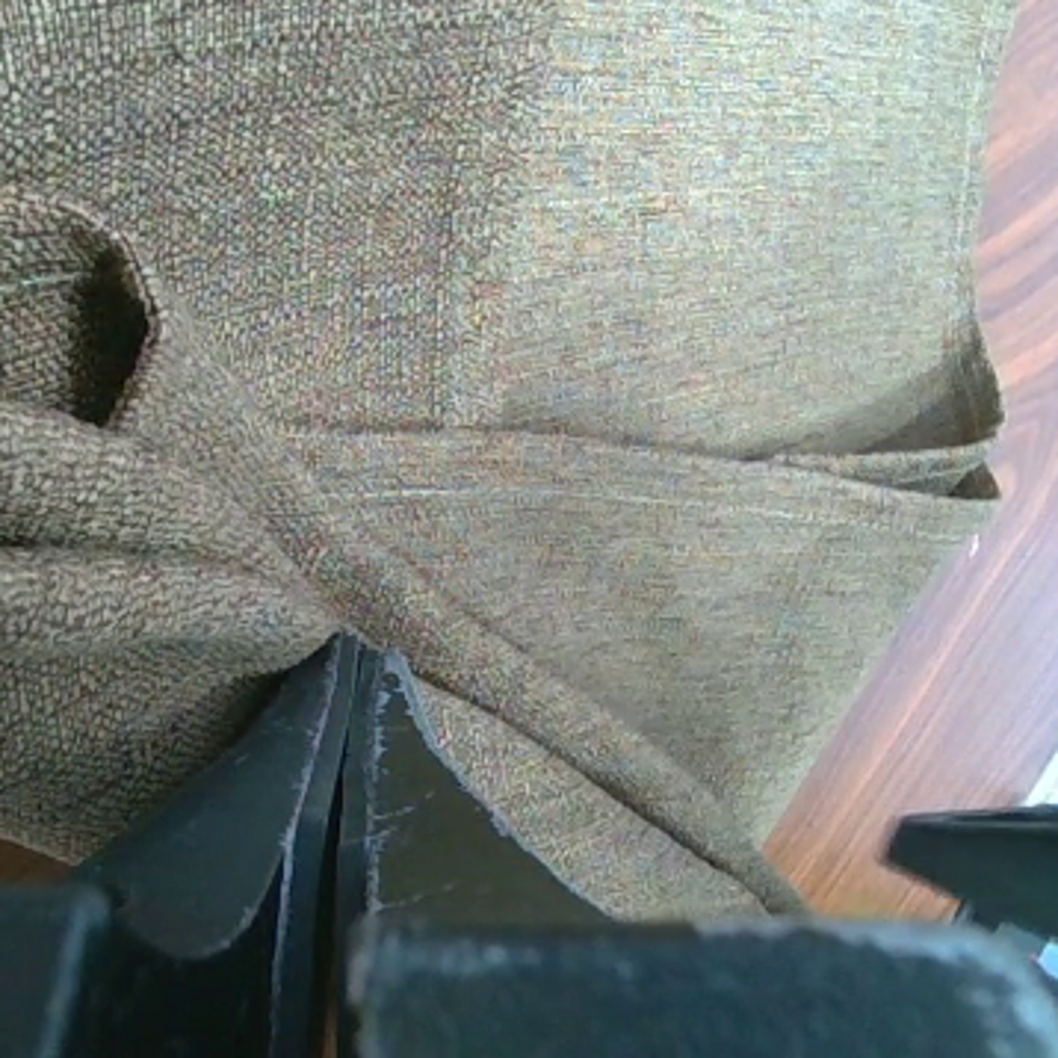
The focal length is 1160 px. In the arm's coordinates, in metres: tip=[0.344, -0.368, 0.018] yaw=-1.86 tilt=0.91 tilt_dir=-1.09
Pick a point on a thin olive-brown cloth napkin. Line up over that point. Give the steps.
Thin olive-brown cloth napkin: pixel (285, 205)
Spot straight below the gripper: (315, 654)
Offset right in the picture ≈ -0.005 m
Offset up in the picture ≈ 0.058 m
Picture right, in the arm's axes = (cos(yaw), sin(yaw)) = (cos(-1.86), sin(-1.86)) = (-0.285, -0.958)
Picture up, in the arm's axes = (-sin(yaw), cos(yaw)) = (0.958, -0.285)
Move = offset right * picture right + offset up * picture up = -0.005 * (-0.285, -0.958) + 0.058 * (0.958, -0.285) = (0.057, -0.012) m
Goal = tip + move = (0.344, -0.368) + (0.057, -0.012) = (0.401, -0.380) m
Length of the move = sqrt(0.057^2 + (-0.012)^2) = 0.058 m
Already lined up (within 0.02 m)? 0.058 >= 0.02, so no
